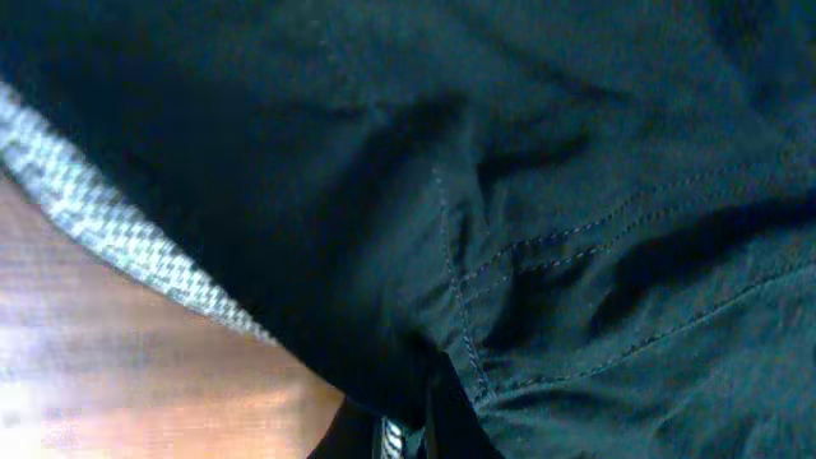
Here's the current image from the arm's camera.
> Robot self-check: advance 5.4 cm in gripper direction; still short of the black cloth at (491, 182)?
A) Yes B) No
B
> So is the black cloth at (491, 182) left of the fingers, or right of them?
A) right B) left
A
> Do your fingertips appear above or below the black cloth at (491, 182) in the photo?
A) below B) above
A
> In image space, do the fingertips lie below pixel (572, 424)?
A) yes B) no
B
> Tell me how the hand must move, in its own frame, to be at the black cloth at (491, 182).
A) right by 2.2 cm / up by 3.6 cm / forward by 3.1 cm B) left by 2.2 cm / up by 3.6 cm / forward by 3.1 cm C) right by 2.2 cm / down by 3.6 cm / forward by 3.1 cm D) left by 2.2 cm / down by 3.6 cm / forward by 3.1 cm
A
